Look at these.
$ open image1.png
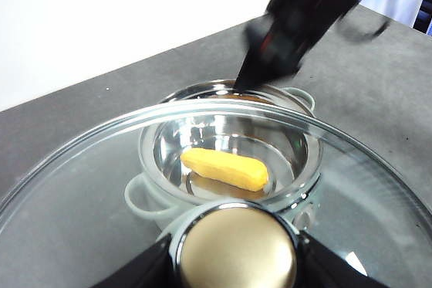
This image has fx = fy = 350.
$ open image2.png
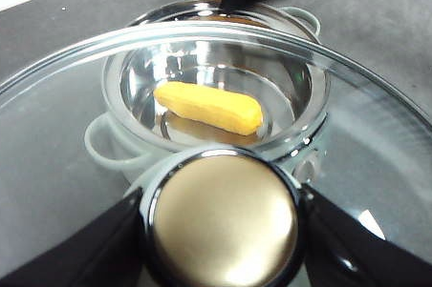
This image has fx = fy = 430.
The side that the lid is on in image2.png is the left.
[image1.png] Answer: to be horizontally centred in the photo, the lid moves right.
